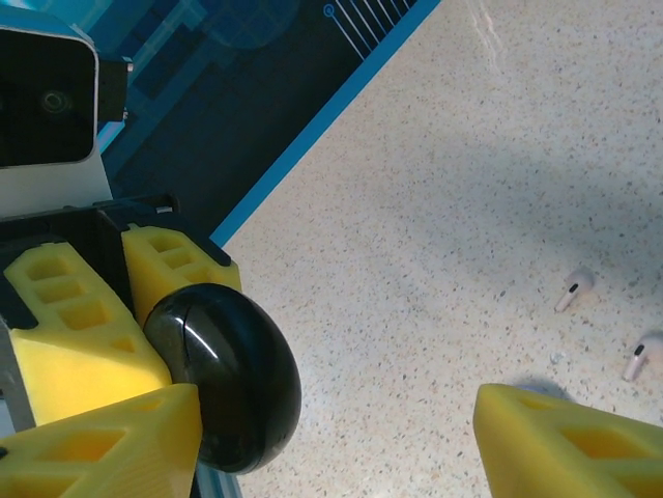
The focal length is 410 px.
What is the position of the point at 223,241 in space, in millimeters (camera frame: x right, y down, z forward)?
(-176, -19, 650)

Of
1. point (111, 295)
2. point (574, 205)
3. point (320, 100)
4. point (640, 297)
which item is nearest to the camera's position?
point (111, 295)

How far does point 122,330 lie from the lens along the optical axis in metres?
0.10

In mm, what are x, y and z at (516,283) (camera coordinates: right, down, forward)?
(146, 24, 321)

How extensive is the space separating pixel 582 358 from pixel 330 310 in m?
0.23

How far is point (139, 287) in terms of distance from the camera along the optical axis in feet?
0.44

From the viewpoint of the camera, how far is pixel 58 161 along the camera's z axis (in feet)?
0.44

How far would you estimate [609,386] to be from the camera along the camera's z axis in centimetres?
25.2

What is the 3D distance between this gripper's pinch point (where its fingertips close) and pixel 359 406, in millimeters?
277

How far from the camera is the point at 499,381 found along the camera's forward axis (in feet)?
0.96

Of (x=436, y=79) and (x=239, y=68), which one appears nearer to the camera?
(x=436, y=79)

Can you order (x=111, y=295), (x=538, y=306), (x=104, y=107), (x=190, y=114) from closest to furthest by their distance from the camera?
1. (x=111, y=295)
2. (x=104, y=107)
3. (x=538, y=306)
4. (x=190, y=114)

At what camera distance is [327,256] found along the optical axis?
47.4 centimetres

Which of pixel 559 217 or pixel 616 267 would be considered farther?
pixel 559 217

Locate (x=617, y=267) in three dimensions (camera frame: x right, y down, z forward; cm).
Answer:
(20.0, 1.0, 28.2)

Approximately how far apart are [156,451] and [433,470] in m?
0.27

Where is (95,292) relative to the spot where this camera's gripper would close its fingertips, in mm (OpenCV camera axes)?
(-66, -24, 17)

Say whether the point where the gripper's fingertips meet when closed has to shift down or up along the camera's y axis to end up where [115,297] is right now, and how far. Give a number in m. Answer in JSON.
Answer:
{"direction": "up", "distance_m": 0.022}

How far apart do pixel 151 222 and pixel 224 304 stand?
0.235 ft

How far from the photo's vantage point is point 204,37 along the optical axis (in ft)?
1.84

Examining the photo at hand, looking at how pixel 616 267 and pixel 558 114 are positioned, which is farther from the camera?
pixel 558 114

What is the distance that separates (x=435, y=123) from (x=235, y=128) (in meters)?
0.32

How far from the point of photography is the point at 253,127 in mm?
649

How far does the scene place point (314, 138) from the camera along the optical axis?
0.65 m

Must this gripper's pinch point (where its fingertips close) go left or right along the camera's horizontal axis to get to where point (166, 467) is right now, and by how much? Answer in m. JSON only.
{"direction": "left", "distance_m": 0.032}

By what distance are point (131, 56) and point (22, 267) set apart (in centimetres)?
53.1

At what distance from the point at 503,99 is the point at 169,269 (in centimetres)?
41.7
